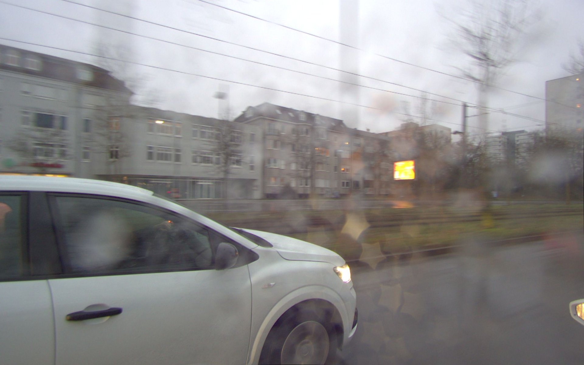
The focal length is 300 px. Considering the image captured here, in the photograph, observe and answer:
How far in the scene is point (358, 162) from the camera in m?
64.4

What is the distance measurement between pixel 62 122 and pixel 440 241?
141ft

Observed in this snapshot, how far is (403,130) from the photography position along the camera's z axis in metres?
60.6

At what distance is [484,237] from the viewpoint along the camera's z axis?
25.9 feet

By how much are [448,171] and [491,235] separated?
1851 inches

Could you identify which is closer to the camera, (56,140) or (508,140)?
(508,140)

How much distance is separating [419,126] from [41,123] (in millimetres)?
40373

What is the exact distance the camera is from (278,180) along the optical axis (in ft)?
166

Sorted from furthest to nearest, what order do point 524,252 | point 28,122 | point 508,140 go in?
point 28,122 > point 508,140 > point 524,252

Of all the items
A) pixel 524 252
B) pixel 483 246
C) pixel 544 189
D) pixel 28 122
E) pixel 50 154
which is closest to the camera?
pixel 524 252

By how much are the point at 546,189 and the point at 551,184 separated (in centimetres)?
235

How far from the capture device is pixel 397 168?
43.4m

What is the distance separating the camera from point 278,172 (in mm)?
50900

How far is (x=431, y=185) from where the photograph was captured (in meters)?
46.2

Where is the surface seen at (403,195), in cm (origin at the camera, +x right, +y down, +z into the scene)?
(1654, 151, 4535)

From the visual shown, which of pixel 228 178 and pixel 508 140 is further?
pixel 228 178

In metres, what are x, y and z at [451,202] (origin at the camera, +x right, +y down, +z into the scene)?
(11.99, 1.27, 22.76)

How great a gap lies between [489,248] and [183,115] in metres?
38.5

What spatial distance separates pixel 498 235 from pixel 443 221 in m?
3.47

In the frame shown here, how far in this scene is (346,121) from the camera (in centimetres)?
664

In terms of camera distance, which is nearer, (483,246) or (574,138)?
(483,246)

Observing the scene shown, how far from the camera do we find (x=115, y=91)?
467 cm

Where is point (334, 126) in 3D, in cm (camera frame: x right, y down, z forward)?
(802, -1123, 5976)
